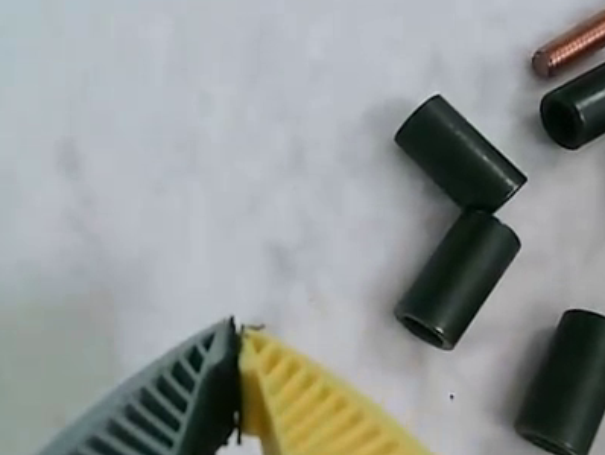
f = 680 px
Which is farther from the spot the photo was taken from, the sleeves @ (459,280) or the spot at pixel (455,98)? Answer in a sentence. It's the spot at pixel (455,98).
The spot at pixel (464,50) is how far from the camera, in meters? Tell me briefly. About 0.207 meters.
Give the 3D distance separating the spot at pixel (426,399) and the sleeves @ (459,280). Measure in meters. Answer in a sentence. It's about 0.032 meters.
Are the camera and the spot at pixel (87,341) separated by more than 0.1 meters? Write 1 for yes and 0 for no. 1
the depth at the spot at pixel (426,399), in meters? Answer in a sentence. The depth is 0.177 meters.
